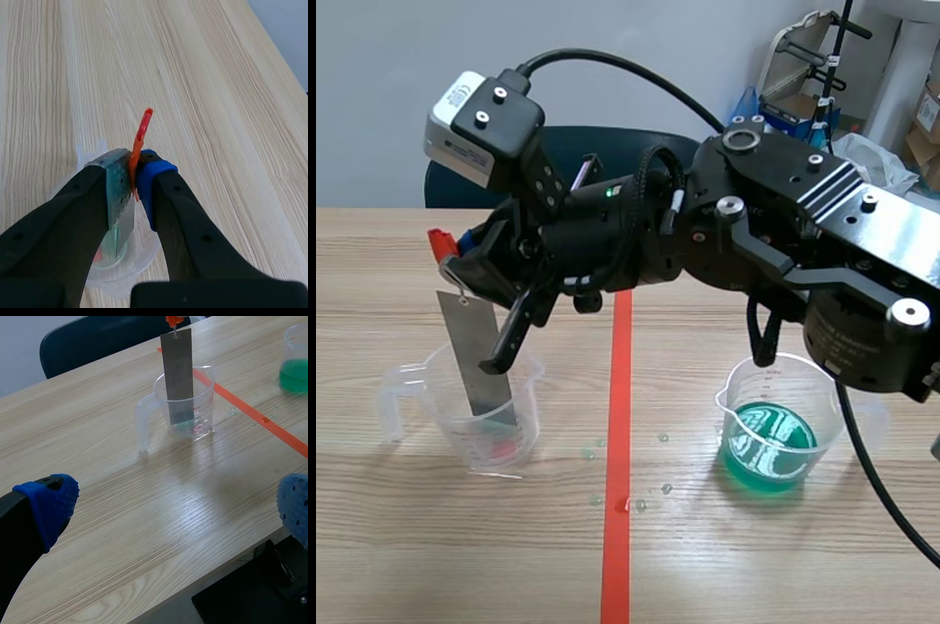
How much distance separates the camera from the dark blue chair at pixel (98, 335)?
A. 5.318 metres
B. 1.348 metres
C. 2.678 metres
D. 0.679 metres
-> D
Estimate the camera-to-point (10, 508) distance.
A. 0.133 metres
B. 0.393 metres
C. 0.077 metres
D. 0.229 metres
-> C
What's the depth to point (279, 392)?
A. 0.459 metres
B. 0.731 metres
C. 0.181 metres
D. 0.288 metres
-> A
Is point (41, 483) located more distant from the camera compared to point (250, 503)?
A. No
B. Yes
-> A
